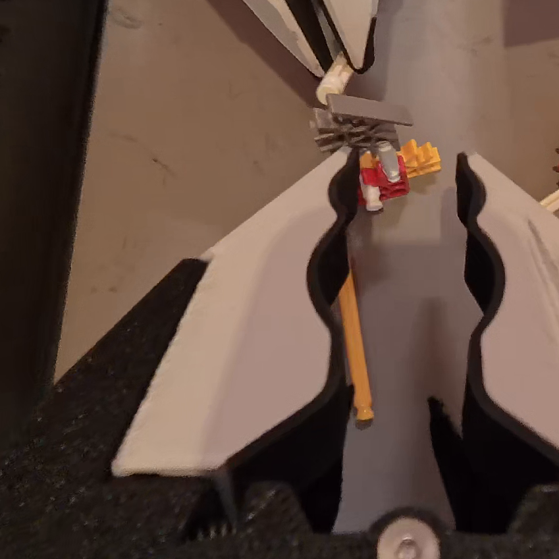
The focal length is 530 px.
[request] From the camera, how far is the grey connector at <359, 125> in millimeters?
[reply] The grey connector at <359, 125> sits about 143mm away.
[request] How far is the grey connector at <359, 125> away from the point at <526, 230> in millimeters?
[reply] It's about 65mm.
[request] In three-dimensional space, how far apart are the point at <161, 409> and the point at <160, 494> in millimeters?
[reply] 11mm
